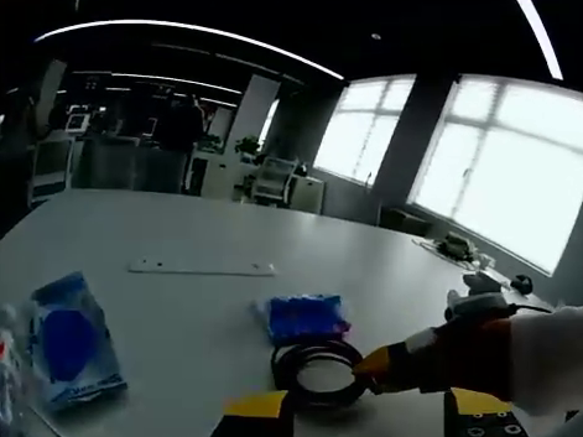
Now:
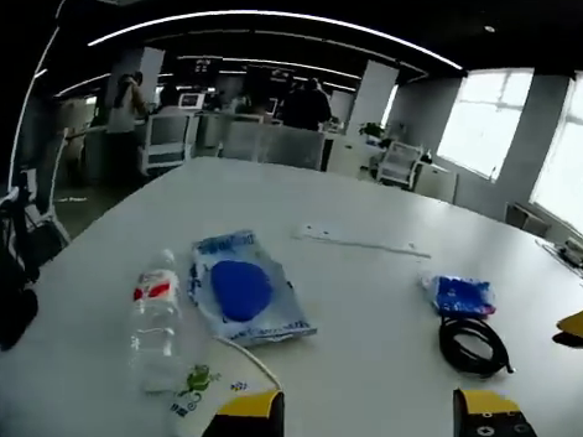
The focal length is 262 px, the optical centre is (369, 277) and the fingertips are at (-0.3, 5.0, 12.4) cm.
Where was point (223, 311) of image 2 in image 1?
[50, 370]
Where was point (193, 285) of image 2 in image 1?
[31, 342]
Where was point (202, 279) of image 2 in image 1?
[38, 334]
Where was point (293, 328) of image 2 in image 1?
[106, 383]
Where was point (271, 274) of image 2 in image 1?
[94, 322]
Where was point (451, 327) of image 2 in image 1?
[290, 356]
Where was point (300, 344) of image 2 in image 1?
[115, 401]
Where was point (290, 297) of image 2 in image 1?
[108, 348]
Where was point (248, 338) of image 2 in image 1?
[63, 400]
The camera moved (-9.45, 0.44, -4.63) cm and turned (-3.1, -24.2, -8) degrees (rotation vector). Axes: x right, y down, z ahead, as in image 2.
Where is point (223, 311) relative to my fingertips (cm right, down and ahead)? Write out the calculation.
In image 1: (50, 370)
Lens distortion: too large to triangulate
Depth: about 25.8 cm
Right of the camera: about -16.2 cm
Down from the camera: about 3.7 cm
From the fingertips = (right, down, depth) - fingertips = (-16.2, 3.7, 25.8) - (-0.3, 5.0, 12.4) = (-15.9, -1.3, 13.4) cm
Between the fingers? no
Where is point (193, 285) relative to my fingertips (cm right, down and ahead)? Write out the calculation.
In image 1: (31, 342)
Lens distortion: too large to triangulate
Depth: about 27.0 cm
Right of the camera: about -21.6 cm
Down from the camera: about 0.9 cm
From the fingertips = (right, down, depth) - fingertips = (-21.6, 0.9, 27.0) - (-0.3, 5.0, 12.4) = (-21.3, -4.1, 14.6) cm
Between the fingers? no
